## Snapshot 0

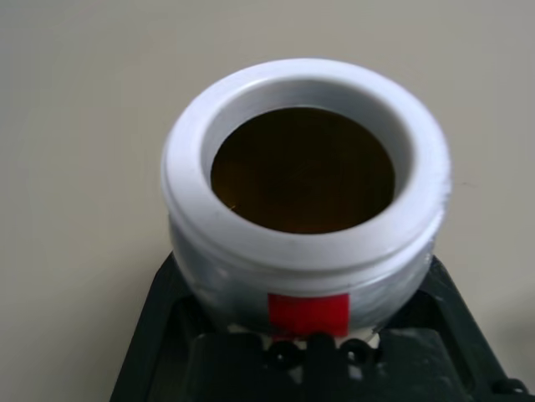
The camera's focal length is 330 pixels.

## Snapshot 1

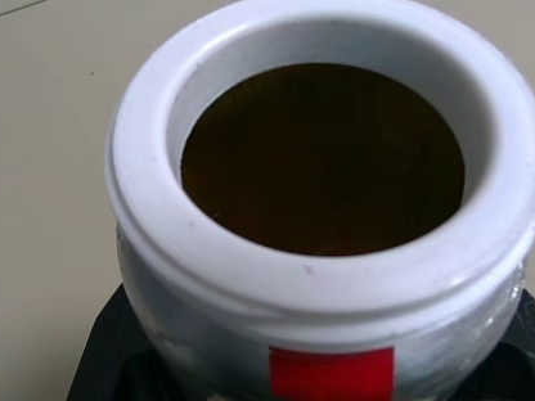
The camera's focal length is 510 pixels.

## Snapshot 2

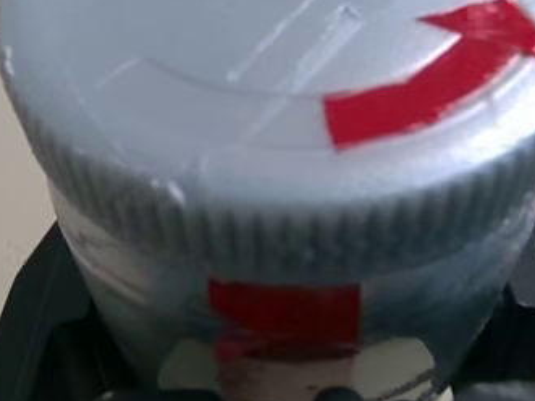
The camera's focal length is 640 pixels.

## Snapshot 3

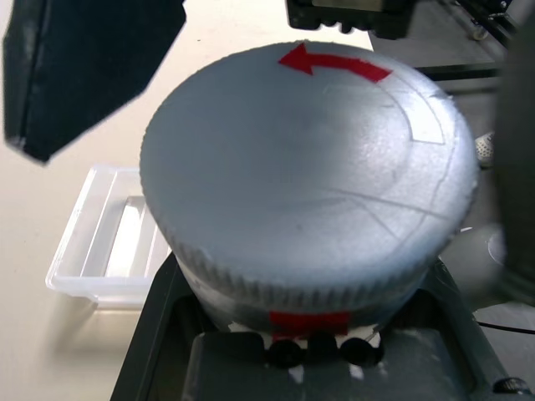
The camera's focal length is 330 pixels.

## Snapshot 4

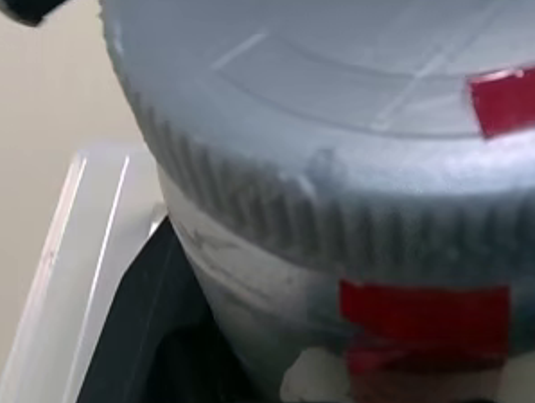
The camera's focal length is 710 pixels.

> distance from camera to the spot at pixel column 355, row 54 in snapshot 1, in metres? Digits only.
0.083
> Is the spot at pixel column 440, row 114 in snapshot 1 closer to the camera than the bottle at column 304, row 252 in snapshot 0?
No
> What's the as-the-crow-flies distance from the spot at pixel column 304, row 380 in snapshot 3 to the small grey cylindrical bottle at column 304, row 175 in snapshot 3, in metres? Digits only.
0.034
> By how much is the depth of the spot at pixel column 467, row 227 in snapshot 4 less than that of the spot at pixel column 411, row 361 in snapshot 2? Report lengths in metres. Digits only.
0.023
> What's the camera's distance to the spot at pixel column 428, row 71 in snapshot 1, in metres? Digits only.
0.079
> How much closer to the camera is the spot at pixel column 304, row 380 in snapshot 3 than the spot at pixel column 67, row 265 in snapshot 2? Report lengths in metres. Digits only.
0.033
